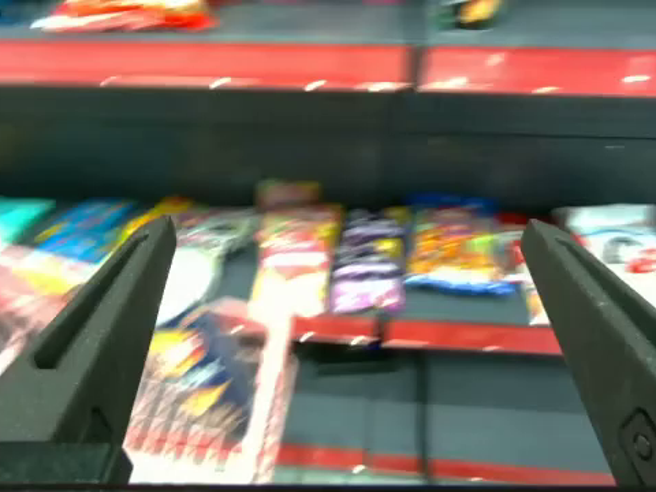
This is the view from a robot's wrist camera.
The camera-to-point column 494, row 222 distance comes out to 83.8 cm.
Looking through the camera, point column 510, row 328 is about 70.6 cm away.
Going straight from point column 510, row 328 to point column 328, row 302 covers 29.0 cm.
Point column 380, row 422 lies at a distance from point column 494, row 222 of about 51.1 cm.
